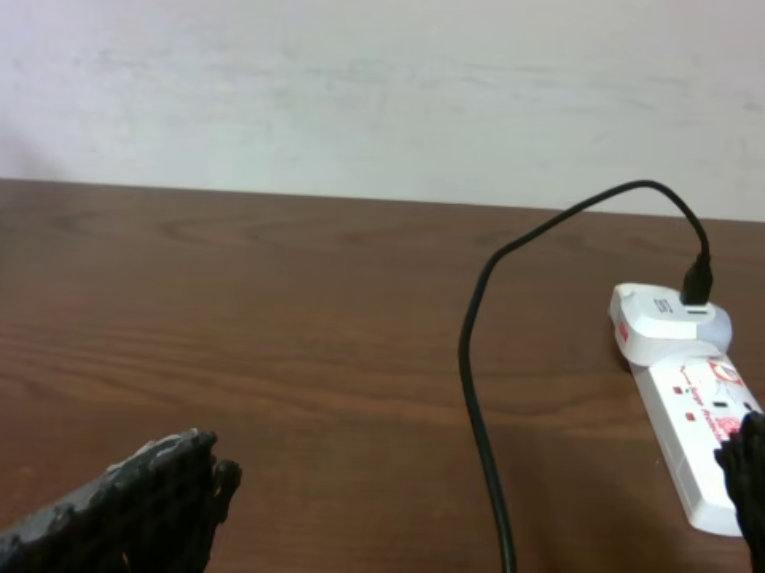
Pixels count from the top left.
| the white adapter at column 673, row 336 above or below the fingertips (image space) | above |
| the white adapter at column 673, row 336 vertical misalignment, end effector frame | down by 4.2 in |
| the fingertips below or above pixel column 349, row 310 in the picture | below |
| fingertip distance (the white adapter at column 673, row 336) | 11.6 in |
